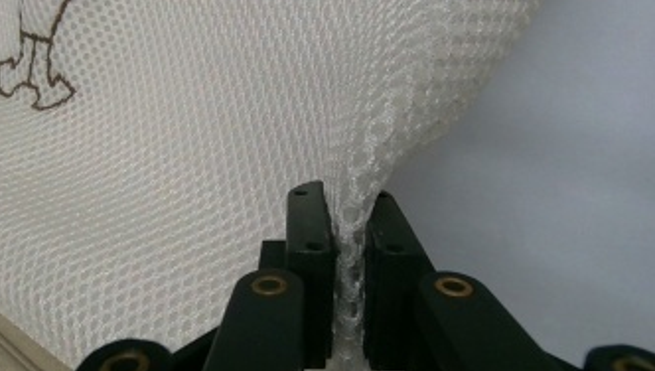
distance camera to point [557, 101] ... 14.6 cm.
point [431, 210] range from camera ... 13.8 cm.
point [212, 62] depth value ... 16.2 cm.
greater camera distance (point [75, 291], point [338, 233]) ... Point [75, 291].
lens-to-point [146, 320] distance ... 12.2 cm.
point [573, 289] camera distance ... 12.4 cm.
